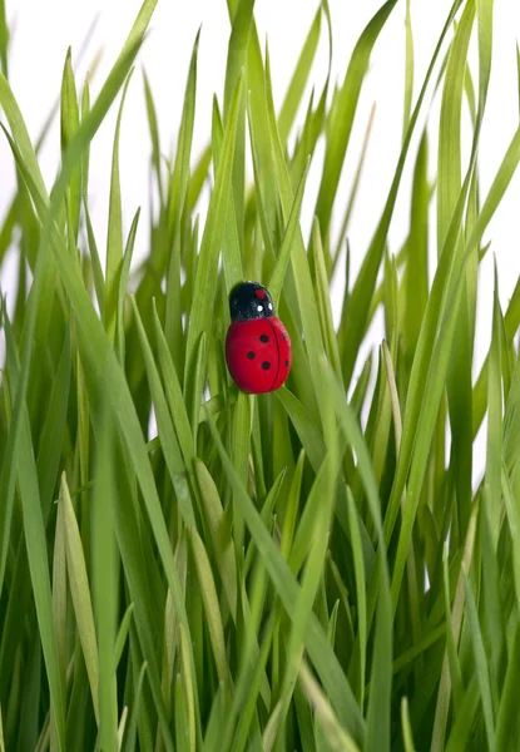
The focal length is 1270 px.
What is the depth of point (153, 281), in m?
0.192
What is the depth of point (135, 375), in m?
0.181
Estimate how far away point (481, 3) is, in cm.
15.5
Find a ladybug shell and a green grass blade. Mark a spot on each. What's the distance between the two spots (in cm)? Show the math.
Ladybug shell: pixel (258, 354), depth ≈ 14.5 cm
Green grass blade: pixel (290, 600), depth ≈ 13.2 cm
Difference in the image plane ≈ 2.6 cm
Depth difference = 14.5 - 13.2 = 1.3 cm
Straight-line distance = sqrt(difference in the image plane^2 + depth difference^2) = sqrt(2.6^2 + 1.3^2) = 2.9 cm
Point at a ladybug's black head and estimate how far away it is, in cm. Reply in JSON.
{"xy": [249, 302], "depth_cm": 15.1}
